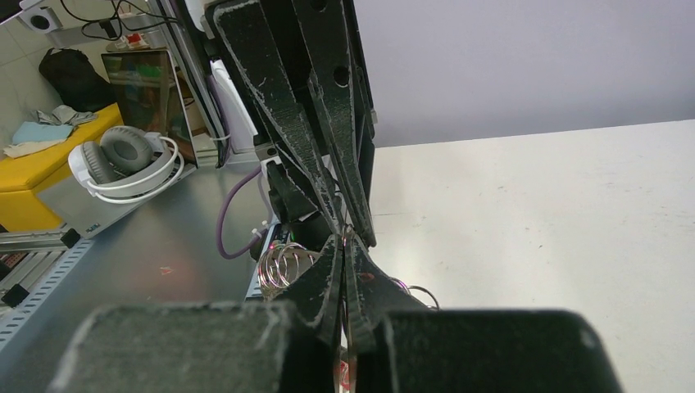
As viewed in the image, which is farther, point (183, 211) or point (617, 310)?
point (183, 211)

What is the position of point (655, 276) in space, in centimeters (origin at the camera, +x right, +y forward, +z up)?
(35.8, 40.9, -9.0)

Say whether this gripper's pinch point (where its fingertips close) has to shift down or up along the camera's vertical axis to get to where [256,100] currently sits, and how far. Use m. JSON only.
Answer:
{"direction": "up", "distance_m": 0.062}

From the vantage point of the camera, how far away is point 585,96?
27.03 inches

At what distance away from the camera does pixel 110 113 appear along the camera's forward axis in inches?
89.21

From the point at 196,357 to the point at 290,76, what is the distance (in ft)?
0.50

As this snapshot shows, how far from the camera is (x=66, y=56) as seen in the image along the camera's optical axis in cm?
229.2

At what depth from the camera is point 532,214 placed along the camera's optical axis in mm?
517

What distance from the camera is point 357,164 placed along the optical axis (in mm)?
165

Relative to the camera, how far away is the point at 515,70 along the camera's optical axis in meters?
0.67

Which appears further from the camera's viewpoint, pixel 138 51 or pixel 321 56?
pixel 138 51

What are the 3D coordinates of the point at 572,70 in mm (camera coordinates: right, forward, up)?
(421, 658, 242)

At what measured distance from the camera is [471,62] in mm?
665

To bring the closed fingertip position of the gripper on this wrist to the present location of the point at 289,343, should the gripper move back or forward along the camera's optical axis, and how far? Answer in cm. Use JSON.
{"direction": "back", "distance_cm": 11.5}

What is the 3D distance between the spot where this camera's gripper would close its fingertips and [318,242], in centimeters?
37.3

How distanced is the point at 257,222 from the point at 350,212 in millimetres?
466

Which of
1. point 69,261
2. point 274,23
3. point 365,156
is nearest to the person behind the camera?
point 274,23

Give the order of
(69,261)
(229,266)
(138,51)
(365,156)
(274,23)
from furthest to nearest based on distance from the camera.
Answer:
1. (138,51)
2. (69,261)
3. (229,266)
4. (365,156)
5. (274,23)

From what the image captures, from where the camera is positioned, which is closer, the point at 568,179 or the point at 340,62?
the point at 340,62

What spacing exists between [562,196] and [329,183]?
0.50m

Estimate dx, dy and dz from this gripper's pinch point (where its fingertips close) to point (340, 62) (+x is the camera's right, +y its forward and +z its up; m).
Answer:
(-0.002, 0.009, 0.079)

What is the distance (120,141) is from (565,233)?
837mm

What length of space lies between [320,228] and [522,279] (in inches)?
10.66

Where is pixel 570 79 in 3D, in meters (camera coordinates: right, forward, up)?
(0.422, 0.668, 0.230)

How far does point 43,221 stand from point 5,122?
731mm

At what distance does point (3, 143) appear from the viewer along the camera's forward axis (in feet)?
6.61

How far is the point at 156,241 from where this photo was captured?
0.60 metres
